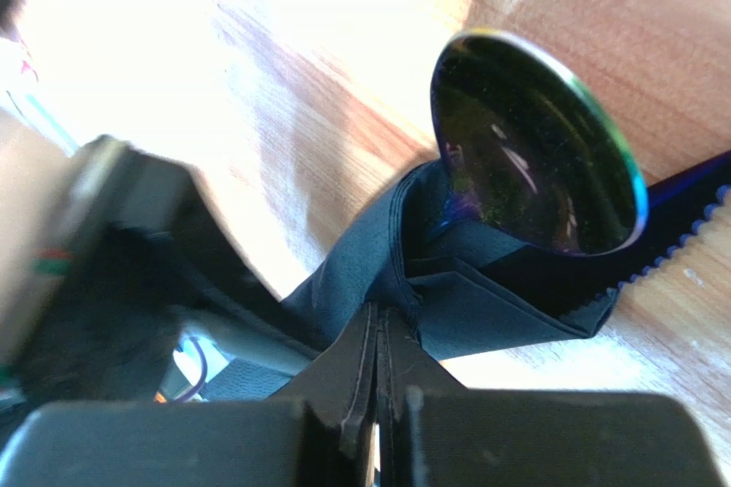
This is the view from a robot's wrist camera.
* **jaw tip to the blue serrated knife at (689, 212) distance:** 95 mm
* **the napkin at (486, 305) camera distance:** 114 mm
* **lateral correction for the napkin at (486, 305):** Right
